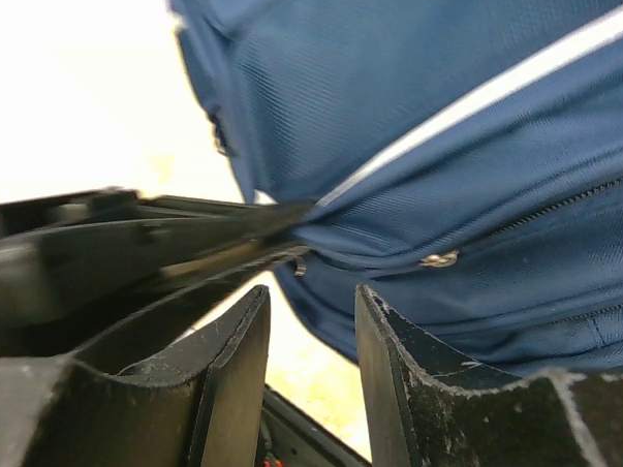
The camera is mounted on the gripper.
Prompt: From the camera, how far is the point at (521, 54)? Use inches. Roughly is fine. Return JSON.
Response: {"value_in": 5}

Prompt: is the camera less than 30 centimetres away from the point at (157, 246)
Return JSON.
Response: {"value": true}

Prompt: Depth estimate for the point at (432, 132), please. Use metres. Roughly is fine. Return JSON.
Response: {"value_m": 0.14}

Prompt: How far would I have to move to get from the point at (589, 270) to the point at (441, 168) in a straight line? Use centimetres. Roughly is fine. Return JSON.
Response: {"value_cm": 7}

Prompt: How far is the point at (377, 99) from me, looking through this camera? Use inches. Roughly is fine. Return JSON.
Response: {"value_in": 7}

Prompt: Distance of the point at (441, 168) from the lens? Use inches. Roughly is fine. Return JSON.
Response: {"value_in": 5}

